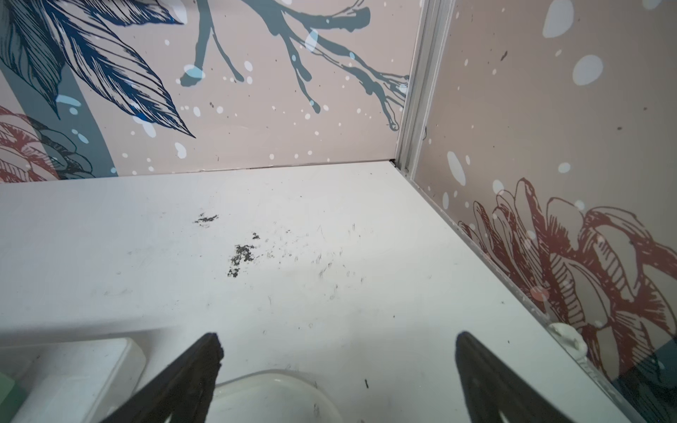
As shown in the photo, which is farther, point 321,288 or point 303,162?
point 303,162

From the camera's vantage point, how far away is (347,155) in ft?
1.74

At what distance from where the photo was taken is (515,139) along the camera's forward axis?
0.959ft

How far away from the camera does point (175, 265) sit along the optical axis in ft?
0.85

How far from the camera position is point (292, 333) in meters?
0.21

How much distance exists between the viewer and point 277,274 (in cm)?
25.8

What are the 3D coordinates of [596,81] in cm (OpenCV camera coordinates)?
(23.0, -10.5, 21.1)

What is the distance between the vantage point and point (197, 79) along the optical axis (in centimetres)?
39.9

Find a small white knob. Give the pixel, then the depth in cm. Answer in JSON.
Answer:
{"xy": [566, 335], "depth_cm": 24.3}

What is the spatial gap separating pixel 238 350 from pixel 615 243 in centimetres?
34.0

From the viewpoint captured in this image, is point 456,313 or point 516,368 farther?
point 456,313

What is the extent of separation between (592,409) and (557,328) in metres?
0.09

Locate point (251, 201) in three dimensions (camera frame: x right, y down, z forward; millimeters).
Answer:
(-131, -9, 363)

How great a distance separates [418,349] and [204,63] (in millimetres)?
481

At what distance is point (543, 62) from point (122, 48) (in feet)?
1.84

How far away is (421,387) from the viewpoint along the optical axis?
0.594 ft

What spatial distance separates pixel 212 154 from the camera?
18.20 inches

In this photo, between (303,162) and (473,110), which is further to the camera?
(303,162)
